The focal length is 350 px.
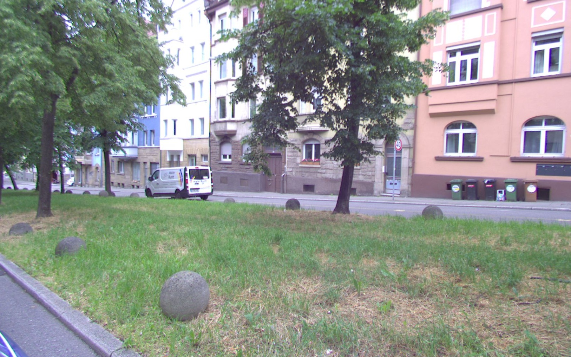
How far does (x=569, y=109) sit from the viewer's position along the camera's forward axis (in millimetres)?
13682

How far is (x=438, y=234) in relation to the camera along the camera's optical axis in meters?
6.18

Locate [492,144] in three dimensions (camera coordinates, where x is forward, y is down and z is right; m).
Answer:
(15.55, -1.47, 9.24)

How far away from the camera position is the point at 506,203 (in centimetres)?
1397

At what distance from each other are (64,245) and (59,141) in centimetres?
1950

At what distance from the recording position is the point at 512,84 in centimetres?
1497

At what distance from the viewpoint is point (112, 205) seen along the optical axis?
14.1 metres

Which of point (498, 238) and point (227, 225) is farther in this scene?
point (227, 225)

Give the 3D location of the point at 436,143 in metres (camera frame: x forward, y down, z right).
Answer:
(17.21, -1.69, 7.46)

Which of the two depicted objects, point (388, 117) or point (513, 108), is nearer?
point (388, 117)

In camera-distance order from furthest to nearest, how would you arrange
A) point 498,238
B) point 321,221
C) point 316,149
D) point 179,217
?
point 316,149, point 179,217, point 321,221, point 498,238

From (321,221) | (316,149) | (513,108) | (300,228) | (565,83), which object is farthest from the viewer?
(316,149)

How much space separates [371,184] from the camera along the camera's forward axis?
19542 millimetres

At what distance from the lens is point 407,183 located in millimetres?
18206

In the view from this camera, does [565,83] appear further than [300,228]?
Yes

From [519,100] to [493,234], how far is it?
11856 millimetres

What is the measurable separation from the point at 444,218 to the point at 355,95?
3679mm

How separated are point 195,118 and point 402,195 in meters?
20.3

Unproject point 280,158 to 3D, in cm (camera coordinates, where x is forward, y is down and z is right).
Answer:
(2499, -137, -39)

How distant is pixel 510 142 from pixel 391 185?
5940 mm

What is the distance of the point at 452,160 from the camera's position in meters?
16.7

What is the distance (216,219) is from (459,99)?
13.0m

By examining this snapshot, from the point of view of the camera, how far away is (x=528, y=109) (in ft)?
47.9
